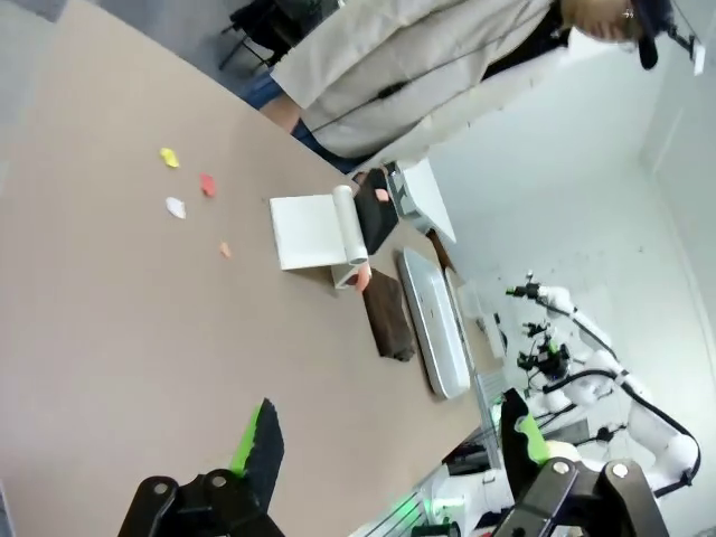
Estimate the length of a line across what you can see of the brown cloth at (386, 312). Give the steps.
Real span ≈ 16.6 cm
Endpoints: (378, 272), (396, 358)
Span in pixels = √((396 - 378)² + (358 - 272)²) = 88 px
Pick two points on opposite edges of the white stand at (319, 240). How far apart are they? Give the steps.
Real span ≈ 10.8 cm
Endpoints: (278, 248), (361, 233)
Span in pixels = √((361 - 278)² + (248 - 233)²) = 84 px
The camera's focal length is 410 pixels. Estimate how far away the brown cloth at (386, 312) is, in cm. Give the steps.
Distance = focal length × real span / span in pixels = 410 × 16.6 / 88 = 77.3 cm
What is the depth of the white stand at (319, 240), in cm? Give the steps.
Distance = focal length × real span / span in pixels = 410 × 10.8 / 84 = 52.7 cm
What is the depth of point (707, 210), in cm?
255.6
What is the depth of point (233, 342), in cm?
37.8
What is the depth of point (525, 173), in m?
3.77
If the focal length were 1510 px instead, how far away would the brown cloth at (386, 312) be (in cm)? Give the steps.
Distance = focal length × real span / span in pixels = 1510 × 16.6 / 88 = 284.8 cm
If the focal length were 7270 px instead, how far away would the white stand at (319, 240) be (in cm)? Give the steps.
Distance = focal length × real span / span in pixels = 7270 × 10.8 / 84 = 934.7 cm
